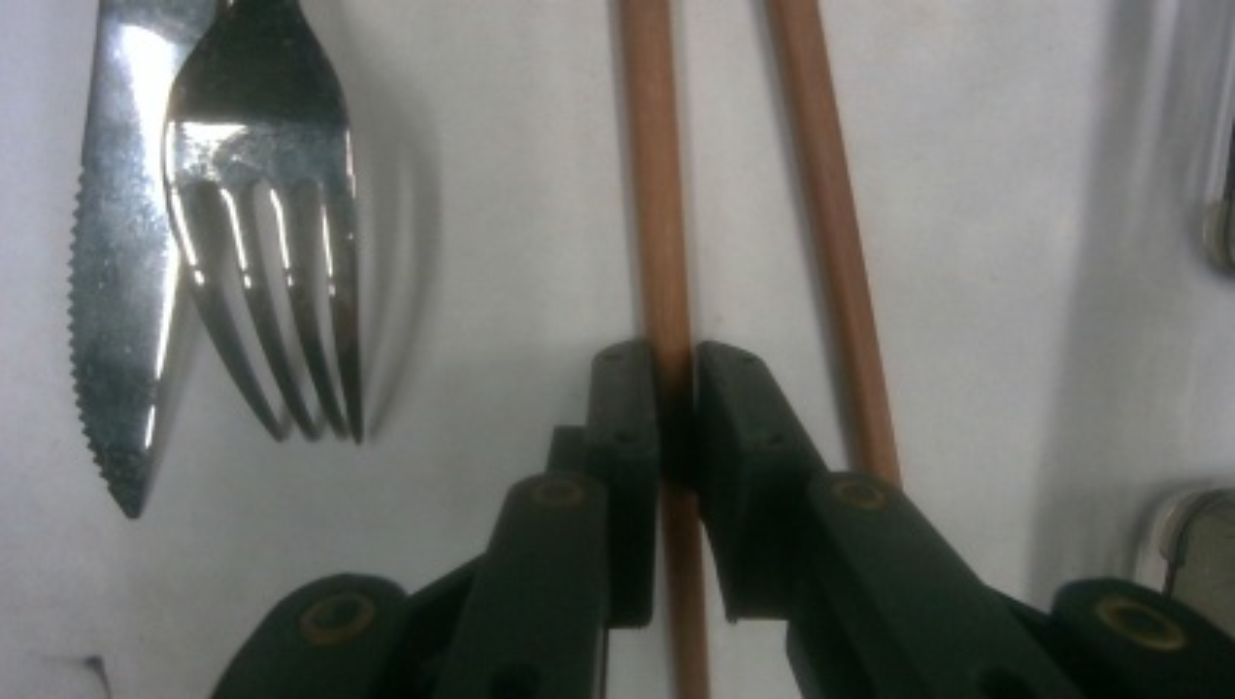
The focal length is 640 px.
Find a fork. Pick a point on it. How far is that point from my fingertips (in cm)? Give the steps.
Where the fingertips would meet: at (666, 387), depth ≈ 11.2 cm
Fork: at (254, 129), depth ≈ 8.3 cm
Ahead = object depth - fingertip depth = 8.3 - 11.2 = -2.9 cm
Right of the fingertips ≈ -5.7 cm
Down from the fingertips ≈ -3.6 cm
Total distance = √(ahead² + right² + down²) = √((-2.9)² + (-5.7)² + (-3.6)²) = 7.3 cm
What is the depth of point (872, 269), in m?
0.11
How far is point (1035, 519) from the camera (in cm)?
11.9
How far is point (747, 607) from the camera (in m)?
0.07
